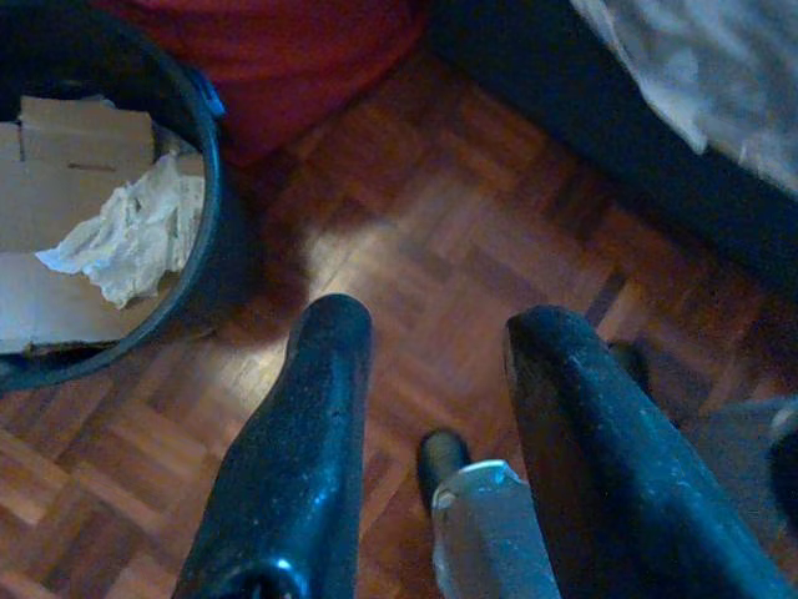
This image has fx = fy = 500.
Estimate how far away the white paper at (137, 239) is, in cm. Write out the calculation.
True span ≈ 9.8 cm
Edges: (107, 201), (164, 272)
Span in pixels = √((164 - 107)² + (272 - 201)²) = 91 px
Distance from the camera = focal length · true span / span in pixels = 500 · 9.8 / 91 = 53.8 cm
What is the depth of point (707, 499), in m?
0.056
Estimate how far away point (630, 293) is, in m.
0.660
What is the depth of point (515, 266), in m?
0.663
